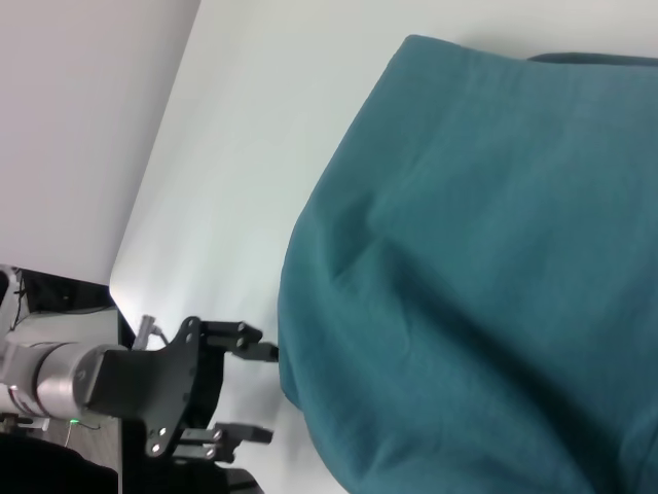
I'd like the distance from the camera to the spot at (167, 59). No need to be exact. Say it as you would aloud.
thirty-two inches
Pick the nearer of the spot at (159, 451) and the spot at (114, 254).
the spot at (159, 451)
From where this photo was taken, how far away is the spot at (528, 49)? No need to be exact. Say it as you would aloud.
thirteen inches
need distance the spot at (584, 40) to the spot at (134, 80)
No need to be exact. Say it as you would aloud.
twenty-five inches
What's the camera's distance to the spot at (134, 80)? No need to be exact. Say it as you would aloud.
thirty-two inches
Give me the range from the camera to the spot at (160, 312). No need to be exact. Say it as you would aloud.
twenty-five inches
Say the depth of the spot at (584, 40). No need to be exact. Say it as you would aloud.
twelve inches
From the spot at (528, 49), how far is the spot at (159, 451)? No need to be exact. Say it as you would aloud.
twelve inches
